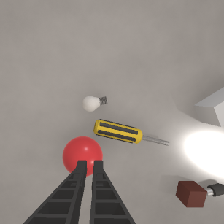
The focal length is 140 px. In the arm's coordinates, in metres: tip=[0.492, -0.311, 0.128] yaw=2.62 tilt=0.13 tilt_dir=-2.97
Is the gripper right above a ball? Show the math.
Ball: pixel (82, 152)
Where the gripper would land: (89, 145)
Error right in the image ≈ -0.009 m
Error up in the image ≈ -0.006 m
Image right, in the arm's axes = (cos(yaw), sin(yaw)) = (cos(2.62), sin(2.62)) = (-0.867, 0.498)
Image up, in the arm's axes = (-sin(yaw), cos(yaw)) = (-0.498, -0.867)
Move = error right × image right + error up × image up = -0.009 × (-0.867, 0.498) + (-0.006) × (-0.498, -0.867) = (0.011, 0.001) m
New position = tip + move = (0.492, -0.311) + (0.011, 0.001) = (0.503, -0.310) m
Length of the move = √(0.011² + 0.001²) = 0.011 m
Lined up (within 0.02 m)? 0.011 < 0.02, so yes
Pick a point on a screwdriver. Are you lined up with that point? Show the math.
Screwdriver: pixel (122, 133)
Where the gripper would land: (89, 145)
Error right in the image ≈ 0.051 m
Error up in the image ≈ 0.010 m
Image right, in the arm's axes = (cos(yaw), sin(yaw)) = (cos(2.62), sin(2.62)) = (-0.867, 0.498)
Image up, in the arm's axes = (-sin(yaw), cos(yaw)) = (-0.498, -0.867)
Move = error right × image right + error up × image up = 0.051 × (-0.867, 0.498) + 0.010 × (-0.498, -0.867) = (-0.049, 0.017) m
New position = tip + move = (0.492, -0.311) + (-0.049, 0.017) = (0.443, -0.294) m
Length of the move = √((-0.049)² + 0.017²) = 0.052 m
Lined up (within 0.02 m)? 0.052 ≥ 0.02, so no
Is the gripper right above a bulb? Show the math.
Bulb: pixel (93, 103)
Where the gripper would land: (89, 145)
Error right in the image ≈ 0.008 m
Error up in the image ≈ 0.054 m
Image right, in the arm's axes = (cos(yaw), sin(yaw)) = (cos(2.62), sin(2.62)) = (-0.867, 0.498)
Image up, in the arm's axes = (-sin(yaw), cos(yaw)) = (-0.498, -0.867)
Move = error right × image right + error up × image up = 0.008 × (-0.867, 0.498) + 0.054 × (-0.498, -0.867) = (-0.034, -0.043) m
New position = tip + move = (0.492, -0.311) + (-0.034, -0.043) = (0.458, -0.354) m
Length of the move = √((-0.034)² + (-0.043)²) = 0.055 m
Lined up (within 0.02 m)? 0.055 ≥ 0.02, so no
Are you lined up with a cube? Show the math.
Cube: pixel (191, 194)
Where the gripper would land: (89, 145)
Error right in the image ≈ 0.171 m
Error up in the image ≈ -0.098 m
Image right, in the arm's axes = (cos(yaw), sin(yaw)) = (cos(2.62), sin(2.62)) = (-0.867, 0.498)
Image up, in the arm's axes = (-sin(yaw), cos(yaw)) = (-0.498, -0.867)
Move = error right × image right + error up × image up = 0.171 × (-0.867, 0.498) + (-0.098) × (-0.498, -0.867) = (-0.099, 0.170) m
New position = tip + move = (0.492, -0.311) + (-0.099, 0.170) = (0.393, -0.141) m
Length of the move = √((-0.099)² + 0.170²) = 0.197 m
Lined up (within 0.02 m)? 0.197 ≥ 0.02, so no
